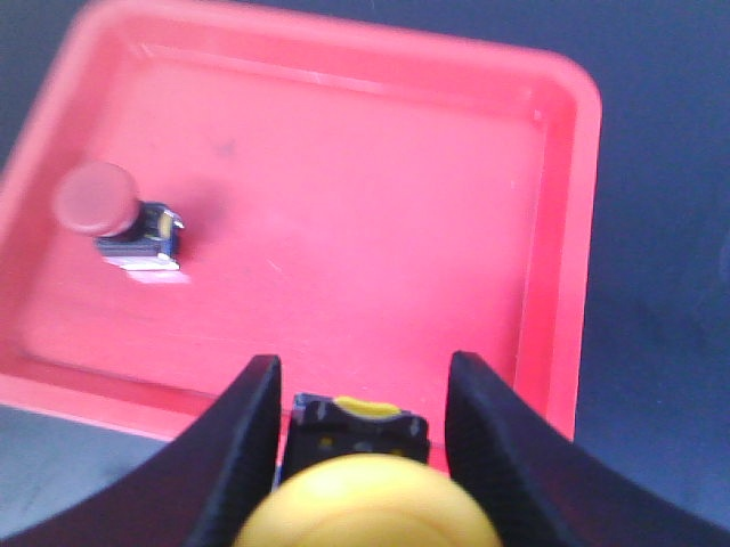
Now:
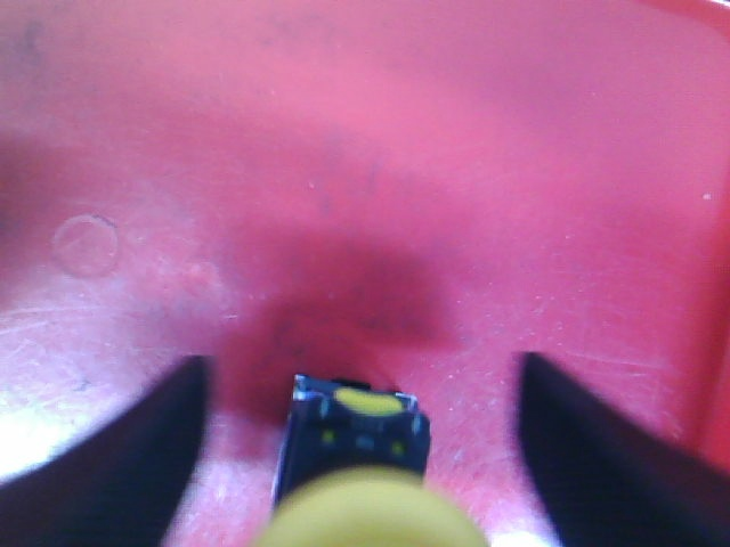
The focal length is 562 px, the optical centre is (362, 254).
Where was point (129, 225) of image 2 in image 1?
[254, 213]
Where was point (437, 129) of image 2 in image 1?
[382, 167]
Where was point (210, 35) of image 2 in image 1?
[286, 140]
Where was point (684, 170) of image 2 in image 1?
[499, 175]
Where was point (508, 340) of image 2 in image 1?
[422, 252]
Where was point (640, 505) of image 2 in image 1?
on the gripper
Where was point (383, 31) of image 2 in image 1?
[357, 131]
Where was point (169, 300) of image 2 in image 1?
[270, 241]
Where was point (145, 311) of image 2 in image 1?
[261, 246]
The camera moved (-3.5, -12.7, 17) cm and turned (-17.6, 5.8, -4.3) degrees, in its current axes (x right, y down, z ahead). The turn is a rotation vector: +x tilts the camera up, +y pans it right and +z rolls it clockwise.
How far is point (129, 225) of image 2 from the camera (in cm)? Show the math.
Same point in image 1: (254, 213)
Lens distortion: small
Corrected for the turn = (254, 213) rotated by (17.6, -5.8, 4.3) degrees = (193, 14)
Parallax in y = 14 − 225 = -211 px
Pixels from centre = 14 − 254 = -240 px
Depth = (focal length × move down − pixels from centre × move ahead) / parallax = (562 × (-12.7) − (-240) × 17) / (-211) = (-7137.4 − (-4080)) / (-211) = -3057.4 / (-211) = 14.5 cm
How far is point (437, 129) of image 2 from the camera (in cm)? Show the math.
Same point in image 1: (382, 167)
Lens distortion: small
Corrected for the turn = (382, 167) rotated by (17.6, -5.8, 4.3) degrees = (338, -25)
Parallax in y = -25 − 129 = -154 px
Pixels from centre = -25 − 254 = -279 px
Depth = (focal length × move down − pixels from centre × move ahead) / parallax = (562 × (-12.7) − (-279) × 17) / (-154) = (-7137.4 − (-4743)) / (-154) = -2394.4 / (-154) = 15.5 cm
